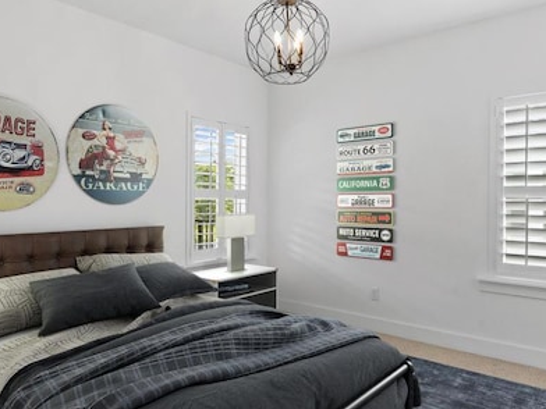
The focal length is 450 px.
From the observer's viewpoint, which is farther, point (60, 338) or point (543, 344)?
point (543, 344)

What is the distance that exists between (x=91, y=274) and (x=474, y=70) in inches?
132

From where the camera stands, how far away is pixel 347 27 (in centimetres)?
385

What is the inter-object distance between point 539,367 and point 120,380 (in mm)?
3224

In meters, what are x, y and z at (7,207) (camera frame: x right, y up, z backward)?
(-1.80, -0.02, -2.98)

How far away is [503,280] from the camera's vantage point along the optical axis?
3668mm

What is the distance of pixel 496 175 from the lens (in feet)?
12.1

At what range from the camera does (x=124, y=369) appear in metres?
1.77

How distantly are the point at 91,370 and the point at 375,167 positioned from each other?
10.7ft

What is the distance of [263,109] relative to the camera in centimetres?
513

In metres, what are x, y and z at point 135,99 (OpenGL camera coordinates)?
(-1.17, 0.89, -3.78)

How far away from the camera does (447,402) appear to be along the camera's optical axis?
292cm

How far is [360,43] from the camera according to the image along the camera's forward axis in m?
4.27

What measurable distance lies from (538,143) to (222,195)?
2755mm

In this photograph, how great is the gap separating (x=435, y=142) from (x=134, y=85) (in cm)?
264

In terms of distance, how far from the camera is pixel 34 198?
3126 mm

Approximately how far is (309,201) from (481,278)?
5.91 ft

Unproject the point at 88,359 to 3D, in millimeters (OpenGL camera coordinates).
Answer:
(-792, -665, -1896)

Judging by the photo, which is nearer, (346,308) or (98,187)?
(98,187)

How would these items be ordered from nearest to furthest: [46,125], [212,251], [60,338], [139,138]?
[60,338]
[46,125]
[139,138]
[212,251]

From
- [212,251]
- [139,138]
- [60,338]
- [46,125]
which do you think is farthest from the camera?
[212,251]

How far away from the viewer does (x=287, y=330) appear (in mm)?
2238

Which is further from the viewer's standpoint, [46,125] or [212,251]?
[212,251]
